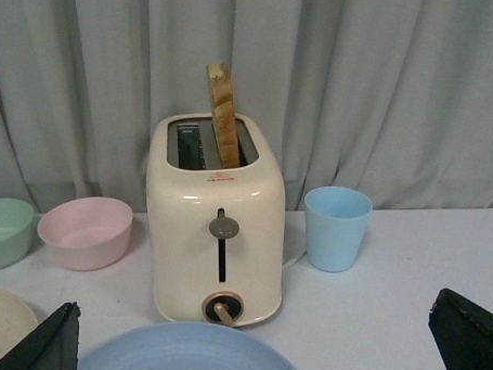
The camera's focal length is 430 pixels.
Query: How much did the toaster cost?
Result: I can't tell the toaster's price from a photo.
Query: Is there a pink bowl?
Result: Yes, there is.
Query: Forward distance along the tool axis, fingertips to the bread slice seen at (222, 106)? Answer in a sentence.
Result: The fingertips would draw even with the bread slice seen at (222, 106) after a forward move of 32.7cm.
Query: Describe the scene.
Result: A cream toaster with a slice of bread sticking out of its slot stands on a white table in front of a grey curtain. A blue cup is to its right, pink and green bowls are to its left, and part of a blue plate shows in front. Dark gripper fingers are visible at the lower left and right edges.
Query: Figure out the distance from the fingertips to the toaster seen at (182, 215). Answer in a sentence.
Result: The Euclidean distance from the gripper fingertips to the toaster seen at (182, 215) is 26.7cm.
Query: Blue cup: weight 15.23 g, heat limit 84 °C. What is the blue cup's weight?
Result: 15.23 g
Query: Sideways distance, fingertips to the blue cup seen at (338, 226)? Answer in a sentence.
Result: The arm's lateral step to align the jaws with the blue cup seen at (338, 226) is 13.9cm to the right.
